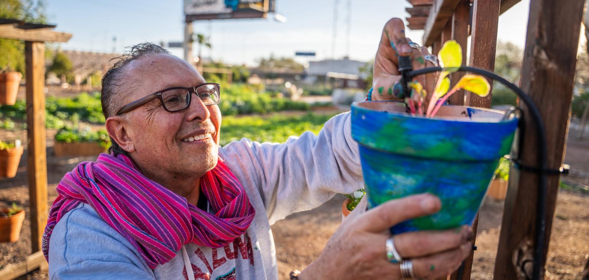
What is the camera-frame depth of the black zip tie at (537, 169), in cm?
76.2
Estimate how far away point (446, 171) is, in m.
0.72
